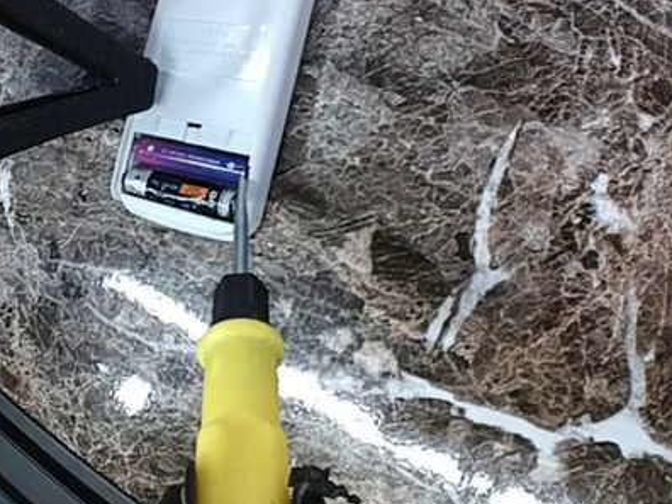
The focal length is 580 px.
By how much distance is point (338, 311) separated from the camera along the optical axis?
0.185 m

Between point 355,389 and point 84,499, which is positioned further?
point 84,499

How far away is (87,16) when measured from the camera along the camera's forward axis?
0.209 m

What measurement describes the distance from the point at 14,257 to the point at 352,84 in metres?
0.156

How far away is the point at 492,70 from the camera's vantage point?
172 millimetres

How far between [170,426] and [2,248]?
0.351ft

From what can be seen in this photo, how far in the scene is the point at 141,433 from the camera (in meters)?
0.203

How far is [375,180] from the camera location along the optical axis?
182mm

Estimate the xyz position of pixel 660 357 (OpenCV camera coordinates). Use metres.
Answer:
(0.101, 0.033, 0.160)

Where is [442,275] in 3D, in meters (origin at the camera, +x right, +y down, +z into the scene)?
(0.033, 0.007, 0.177)

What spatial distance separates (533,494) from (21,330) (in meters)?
0.206

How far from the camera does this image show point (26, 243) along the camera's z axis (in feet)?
0.710

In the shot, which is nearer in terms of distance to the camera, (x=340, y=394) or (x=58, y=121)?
(x=58, y=121)

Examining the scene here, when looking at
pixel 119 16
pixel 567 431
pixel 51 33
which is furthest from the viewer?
pixel 119 16

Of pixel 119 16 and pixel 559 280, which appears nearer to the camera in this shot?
pixel 559 280

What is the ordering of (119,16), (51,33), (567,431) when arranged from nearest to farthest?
(51,33), (567,431), (119,16)

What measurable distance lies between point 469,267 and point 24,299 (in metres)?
0.175

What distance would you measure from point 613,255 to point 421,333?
6.4cm

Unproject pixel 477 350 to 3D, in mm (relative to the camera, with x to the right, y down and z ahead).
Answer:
(44, 30, 174)

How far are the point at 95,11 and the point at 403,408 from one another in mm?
191

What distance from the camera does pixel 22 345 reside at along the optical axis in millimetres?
217

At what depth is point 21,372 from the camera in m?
0.218

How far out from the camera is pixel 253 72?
0.567 ft
